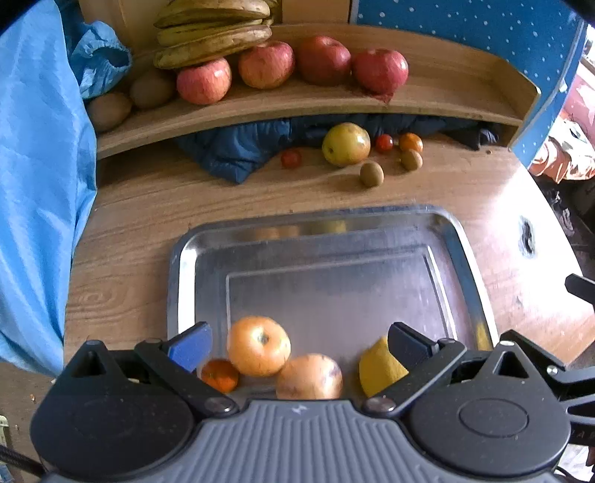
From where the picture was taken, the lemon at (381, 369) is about 0.17 m away.
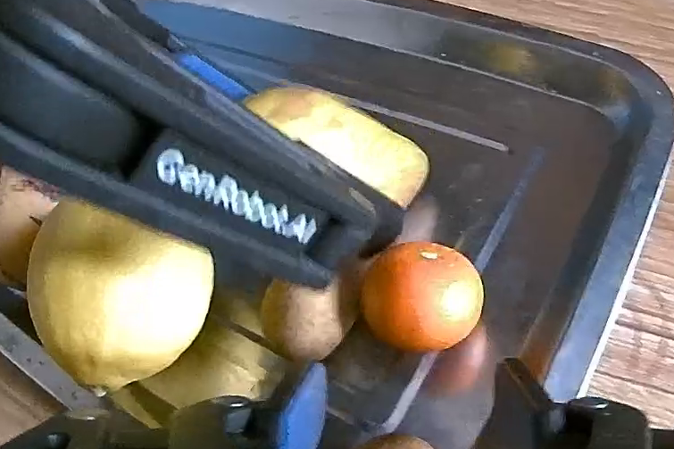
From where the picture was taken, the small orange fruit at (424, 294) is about 0.17 m away.
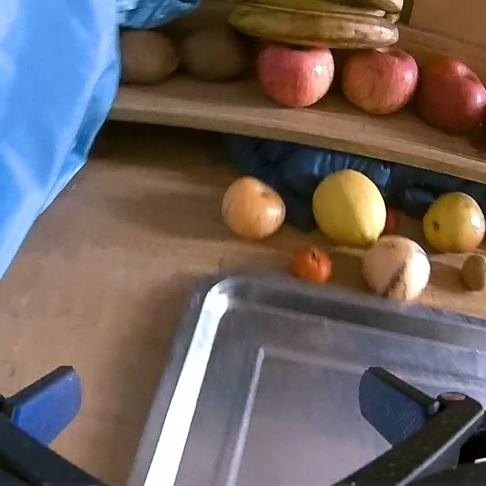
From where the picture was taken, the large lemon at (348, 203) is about 0.31 m away.
